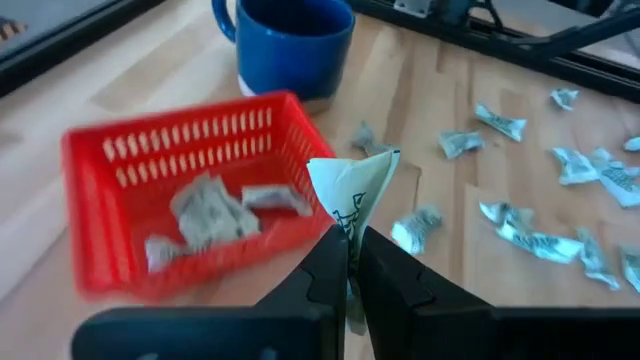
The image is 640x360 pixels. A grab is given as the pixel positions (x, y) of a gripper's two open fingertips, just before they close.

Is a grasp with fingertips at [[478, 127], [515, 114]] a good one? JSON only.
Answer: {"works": false, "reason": "slips"}

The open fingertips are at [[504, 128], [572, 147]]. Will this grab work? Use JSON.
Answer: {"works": false, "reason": "slips"}

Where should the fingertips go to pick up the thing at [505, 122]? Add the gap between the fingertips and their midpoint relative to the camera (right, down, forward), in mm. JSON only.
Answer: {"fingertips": [[466, 108], [529, 132]], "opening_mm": 75, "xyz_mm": [202, -72, 372]}

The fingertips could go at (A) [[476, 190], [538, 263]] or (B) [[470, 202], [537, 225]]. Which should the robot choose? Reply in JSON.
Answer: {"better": "B", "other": "slips"}

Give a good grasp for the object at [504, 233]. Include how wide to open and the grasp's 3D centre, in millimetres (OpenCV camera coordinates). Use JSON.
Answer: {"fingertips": [[519, 255], [521, 202]], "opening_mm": 60, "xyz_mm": [171, 38, 278]}

